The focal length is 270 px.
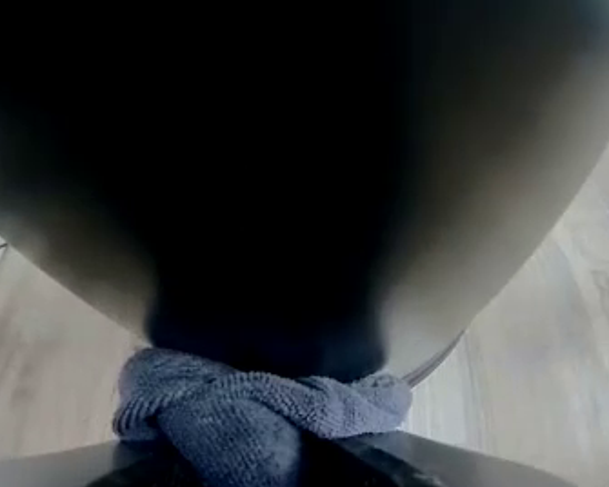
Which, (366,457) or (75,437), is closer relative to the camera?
(366,457)

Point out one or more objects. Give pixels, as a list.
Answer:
- bin [275, 93]
- bunched blue cloth [255, 418]

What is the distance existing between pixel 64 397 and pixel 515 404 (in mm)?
274

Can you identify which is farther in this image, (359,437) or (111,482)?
(359,437)

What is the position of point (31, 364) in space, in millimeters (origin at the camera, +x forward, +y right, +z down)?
(142, -216, 90)

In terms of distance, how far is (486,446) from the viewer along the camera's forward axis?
0.099 meters

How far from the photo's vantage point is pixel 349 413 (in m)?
0.079

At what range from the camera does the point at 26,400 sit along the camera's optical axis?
123 mm

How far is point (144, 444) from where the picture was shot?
0.205 ft

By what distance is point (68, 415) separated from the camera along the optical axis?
0.390 feet

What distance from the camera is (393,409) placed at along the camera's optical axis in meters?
0.089

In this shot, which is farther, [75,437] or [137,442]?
[75,437]

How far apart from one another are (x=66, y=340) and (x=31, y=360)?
0.042 metres

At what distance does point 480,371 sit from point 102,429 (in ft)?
0.716

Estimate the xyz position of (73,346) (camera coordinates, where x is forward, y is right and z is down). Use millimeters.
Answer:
(153, -171, 73)

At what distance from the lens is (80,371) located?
140 mm

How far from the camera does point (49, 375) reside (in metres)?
0.137

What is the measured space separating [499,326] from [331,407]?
4.65 inches
